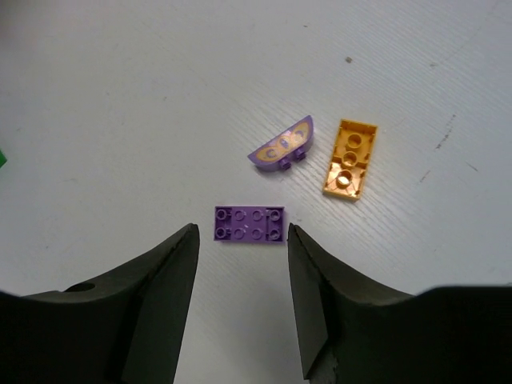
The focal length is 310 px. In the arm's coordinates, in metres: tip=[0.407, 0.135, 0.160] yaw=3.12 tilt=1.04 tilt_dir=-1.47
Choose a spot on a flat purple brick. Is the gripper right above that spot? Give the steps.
Flat purple brick: at (249, 223)
Going straight down, the gripper lands at: (276, 236)
Error right in the image ≈ -0.024 m
Error up in the image ≈ 0.011 m
Image right, in the arm's axes = (cos(yaw), sin(yaw)) = (cos(3.12), sin(3.12)) = (-1.000, 0.022)
Image up, in the arm's axes = (-sin(yaw), cos(yaw)) = (-0.022, -1.000)
Move = error right × image right + error up × image up = -0.024 × (-1.000, 0.022) + 0.011 × (-0.022, -1.000) = (0.024, -0.012) m
New position = tip + move = (0.407, 0.135) + (0.024, -0.012) = (0.431, 0.123) m
Length of the move = √(0.024² + (-0.012)²) = 0.027 m
Lined up (within 0.02 m)? 0.027 ≥ 0.02, so no
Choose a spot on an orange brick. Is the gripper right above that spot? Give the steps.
Orange brick: at (350, 159)
Going straight down, the gripper lands at: (276, 236)
Error right in the image ≈ 0.064 m
Error up in the image ≈ 0.067 m
Image right, in the arm's axes = (cos(yaw), sin(yaw)) = (cos(3.12), sin(3.12)) = (-1.000, 0.022)
Image up, in the arm's axes = (-sin(yaw), cos(yaw)) = (-0.022, -1.000)
Move = error right × image right + error up × image up = 0.064 × (-1.000, 0.022) + 0.067 × (-0.022, -1.000) = (-0.065, -0.066) m
New position = tip + move = (0.407, 0.135) + (-0.065, -0.066) = (0.342, 0.069) m
Length of the move = √((-0.065)² + (-0.066)²) = 0.093 m
Lined up (within 0.02 m)? 0.093 ≥ 0.02, so no
